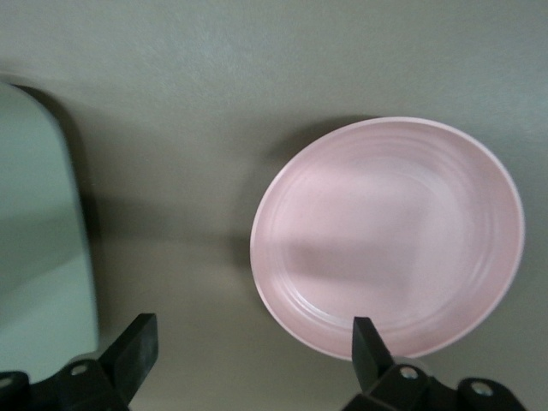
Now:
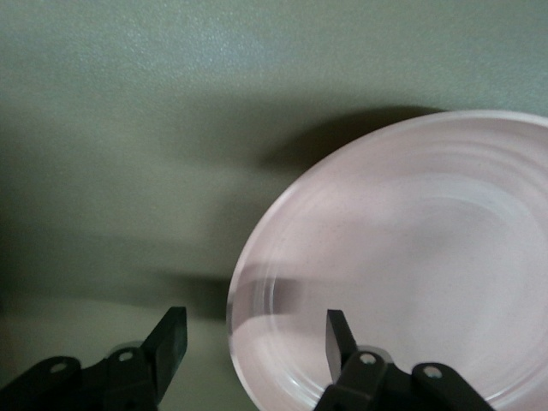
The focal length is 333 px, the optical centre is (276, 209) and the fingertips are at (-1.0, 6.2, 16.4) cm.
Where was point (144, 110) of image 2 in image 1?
[199, 121]
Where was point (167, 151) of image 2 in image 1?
[213, 146]
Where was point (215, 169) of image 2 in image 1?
[242, 157]
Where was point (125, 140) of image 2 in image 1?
[187, 139]
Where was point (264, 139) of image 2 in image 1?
[271, 137]
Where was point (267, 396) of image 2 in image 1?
[289, 321]
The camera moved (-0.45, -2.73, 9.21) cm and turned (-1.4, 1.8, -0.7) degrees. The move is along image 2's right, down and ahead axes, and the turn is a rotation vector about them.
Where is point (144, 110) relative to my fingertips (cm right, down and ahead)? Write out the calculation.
Match in image 1: (199, 121)
Lens distortion: small
Corrected for the turn = (199, 121) rotated by (1.4, -1.8, 0.7) degrees = (188, 110)
Shift in x = 188 - 144 = 44 px
Pixels from centre = 188 - 276 = -88 px
Depth = (focal length * move right - pixels from centre * move ahead) / shift = (333 * (-0.45) - (-88) * 9.21) / 44 = (-149.85 - (-810.48)) / 44 = 660.63 / 44 = 15.0 cm
Right of the camera = (x - centre x) * depth / focal length = (144 - 276) * 15.0 / 333 = -5.9 cm
Down from the camera = (y - centre y) * depth / focal length = (110 - 209) * 15.0 / 333 = -4.5 cm
From the fingertips = (right, down, depth) - fingertips = (-5.9, -4.5, 15.0) - (-1.0, 6.2, 16.4) = (-4.9, -10.7, -1.4) cm
Would the fingertips close on that exact spot? no
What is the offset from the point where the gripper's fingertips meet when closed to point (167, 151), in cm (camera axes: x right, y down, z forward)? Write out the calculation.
Match in image 1: (213, 146)
Lens distortion: small
Corrected for the turn = (213, 146) rotated by (1.4, -1.8, 0.7) degrees = (203, 136)
Shift in x = 203 - 167 = 36 px
Pixels from centre = 203 - 276 = -73 px
Depth = (focal length * move right - pixels from centre * move ahead) / shift = (333 * (-0.45) - (-73) * 9.21) / 36 = (-149.85 - (-672.33)) / 36 = 522.48 / 36 = 14.5 cm
Right of the camera = (x - centre x) * depth / focal length = (167 - 276) * 14.5 / 333 = -4.7 cm
Down from the camera = (y - centre y) * depth / focal length = (151 - 209) * 14.5 / 333 = -2.5 cm
From the fingertips = (right, down, depth) - fingertips = (-4.7, -2.5, 14.5) - (-1.0, 6.2, 16.4) = (-3.7, -8.7, -1.9) cm
Would the fingertips close on that exact spot? no
